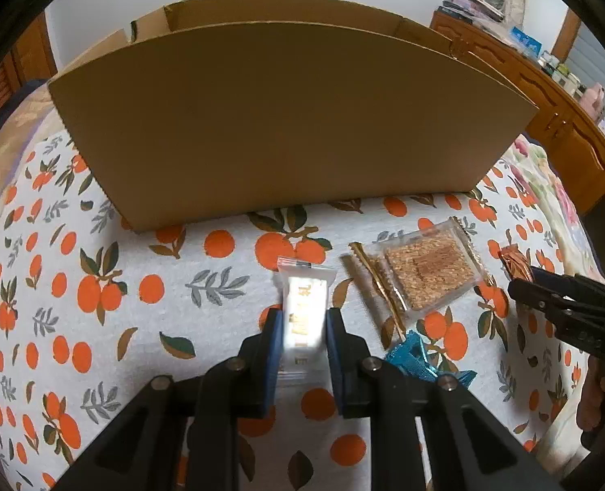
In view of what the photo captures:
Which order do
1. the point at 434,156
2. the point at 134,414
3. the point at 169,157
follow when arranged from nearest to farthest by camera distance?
the point at 134,414 → the point at 169,157 → the point at 434,156

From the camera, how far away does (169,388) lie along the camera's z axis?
0.062m

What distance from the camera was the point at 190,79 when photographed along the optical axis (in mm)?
71

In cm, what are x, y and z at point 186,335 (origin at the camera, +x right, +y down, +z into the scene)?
(-6.6, 5.0, 12.4)

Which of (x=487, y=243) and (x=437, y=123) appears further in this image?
(x=487, y=243)

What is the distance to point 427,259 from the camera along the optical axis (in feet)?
0.476

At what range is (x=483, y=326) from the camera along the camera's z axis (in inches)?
5.79

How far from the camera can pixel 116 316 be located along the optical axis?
0.120 metres

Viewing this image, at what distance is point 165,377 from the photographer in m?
0.066

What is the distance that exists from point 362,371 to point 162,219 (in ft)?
0.476

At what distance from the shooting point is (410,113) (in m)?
0.111

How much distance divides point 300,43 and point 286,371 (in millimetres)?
146

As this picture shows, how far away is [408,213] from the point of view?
7.37 inches

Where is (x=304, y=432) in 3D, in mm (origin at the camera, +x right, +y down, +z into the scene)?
(1, 100, 106)

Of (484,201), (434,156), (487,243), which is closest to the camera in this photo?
(434,156)

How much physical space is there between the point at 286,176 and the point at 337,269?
6.5 cm

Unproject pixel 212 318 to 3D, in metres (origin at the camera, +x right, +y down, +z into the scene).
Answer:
(-0.051, 0.041, 0.131)

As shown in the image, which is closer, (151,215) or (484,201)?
(151,215)

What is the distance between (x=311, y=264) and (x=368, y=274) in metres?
0.034

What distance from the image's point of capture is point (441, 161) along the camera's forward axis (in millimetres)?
158

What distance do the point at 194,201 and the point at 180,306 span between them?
63mm

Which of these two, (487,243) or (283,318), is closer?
(283,318)

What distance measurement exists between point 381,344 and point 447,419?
89 mm
